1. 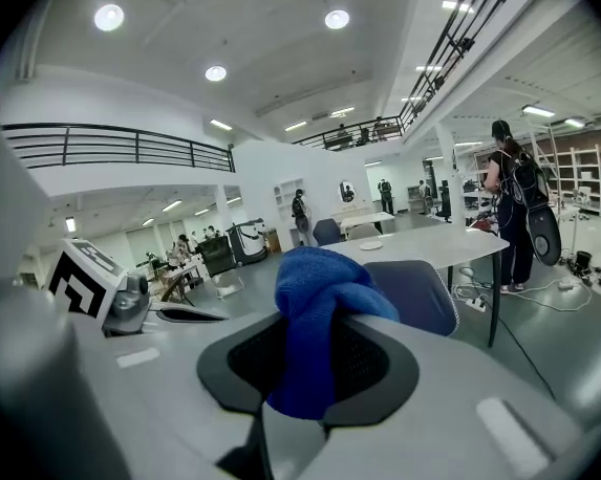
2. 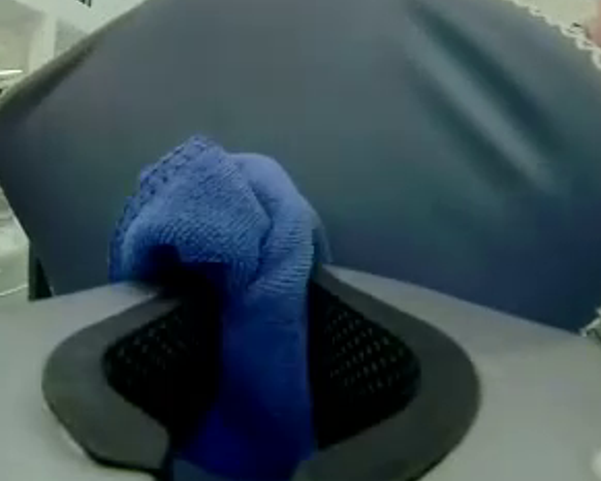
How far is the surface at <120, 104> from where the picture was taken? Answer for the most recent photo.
0.2 meters.
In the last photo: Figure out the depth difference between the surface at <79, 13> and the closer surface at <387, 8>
3.0 meters.
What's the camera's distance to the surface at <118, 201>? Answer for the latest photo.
0.2 meters.
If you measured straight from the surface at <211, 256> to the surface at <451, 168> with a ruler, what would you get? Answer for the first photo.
4.9 meters.
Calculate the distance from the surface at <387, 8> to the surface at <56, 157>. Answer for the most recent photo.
0.3 meters.
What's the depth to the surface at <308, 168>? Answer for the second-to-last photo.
4.0 meters.
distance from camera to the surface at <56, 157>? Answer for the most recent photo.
0.2 meters.
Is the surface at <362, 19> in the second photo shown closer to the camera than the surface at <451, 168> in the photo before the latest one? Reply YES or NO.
YES.
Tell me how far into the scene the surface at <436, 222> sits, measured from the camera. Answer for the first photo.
3.3 meters.
